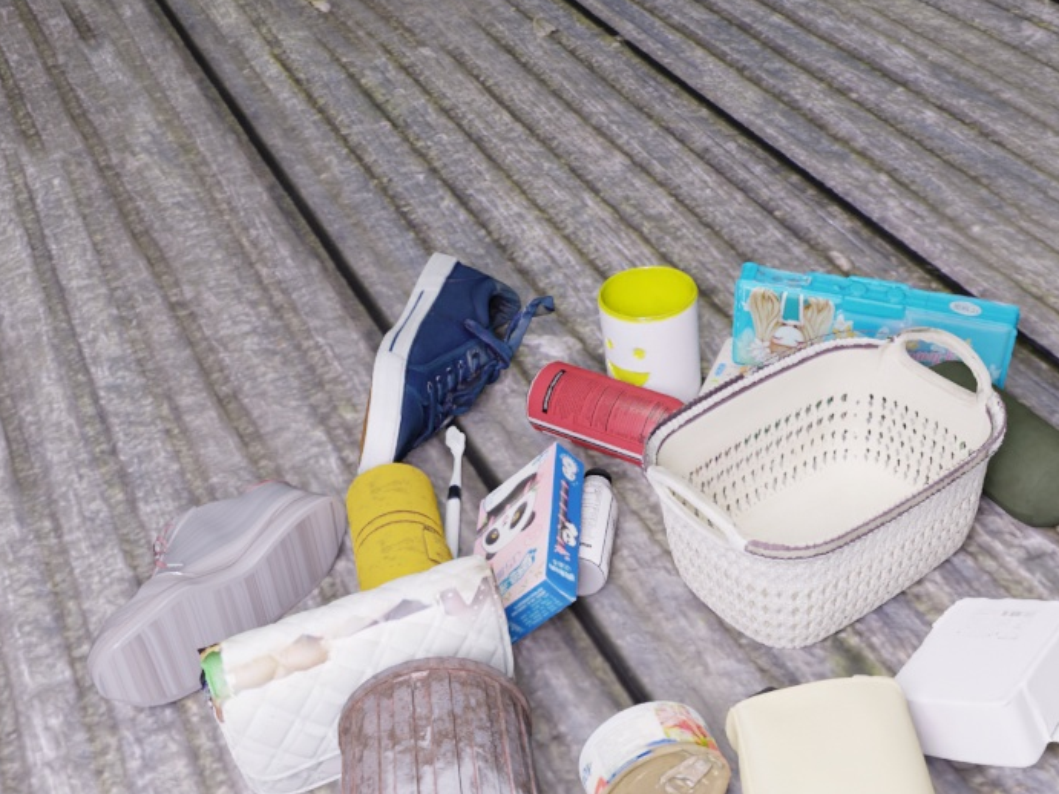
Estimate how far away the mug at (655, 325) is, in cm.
118.8
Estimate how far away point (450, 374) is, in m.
1.151
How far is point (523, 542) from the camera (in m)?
1.016
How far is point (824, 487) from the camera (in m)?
0.929
